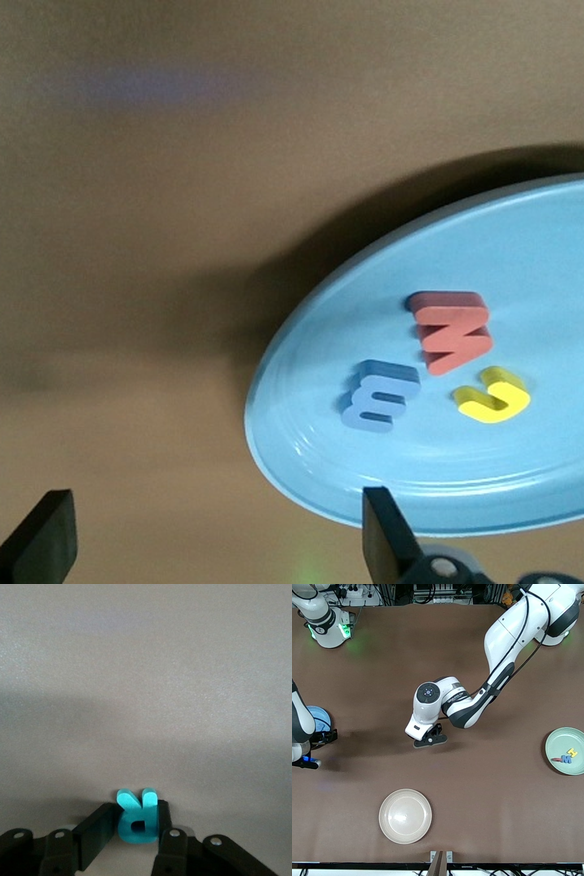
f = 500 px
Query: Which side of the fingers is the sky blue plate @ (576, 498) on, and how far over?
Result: Right: 6.4 in
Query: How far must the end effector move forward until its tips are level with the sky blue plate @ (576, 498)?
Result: Approximately 2.5 in
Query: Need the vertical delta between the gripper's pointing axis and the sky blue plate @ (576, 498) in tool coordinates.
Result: Down: 1.4 in
